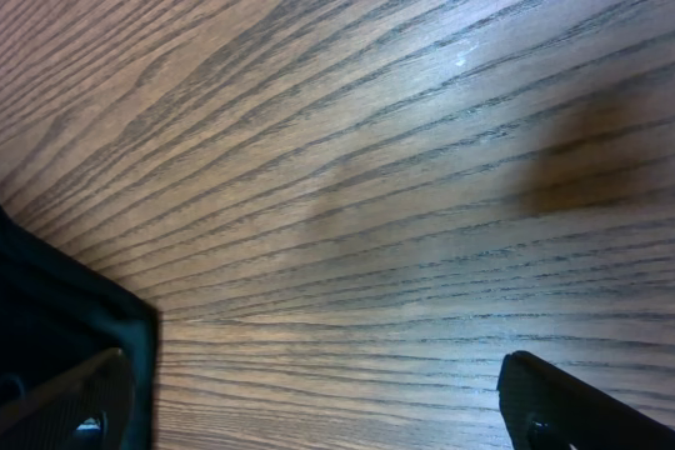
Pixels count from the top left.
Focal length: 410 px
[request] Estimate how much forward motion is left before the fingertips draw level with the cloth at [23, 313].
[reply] Roughly 12.8 cm.
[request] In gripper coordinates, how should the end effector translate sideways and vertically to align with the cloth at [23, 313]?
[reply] 18.0 cm to the left, 8.1 cm down.
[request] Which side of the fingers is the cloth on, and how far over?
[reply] 18.0 cm to the left.
